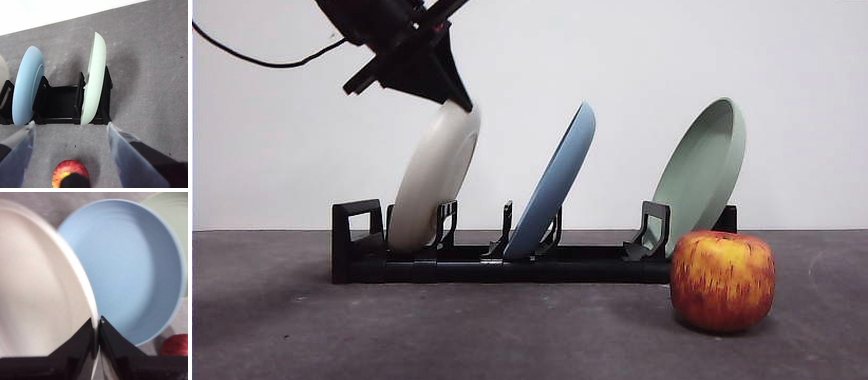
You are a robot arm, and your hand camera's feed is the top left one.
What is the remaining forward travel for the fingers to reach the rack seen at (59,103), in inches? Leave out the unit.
13.3
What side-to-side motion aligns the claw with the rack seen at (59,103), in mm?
left 35
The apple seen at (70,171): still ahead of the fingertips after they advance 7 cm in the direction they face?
Yep
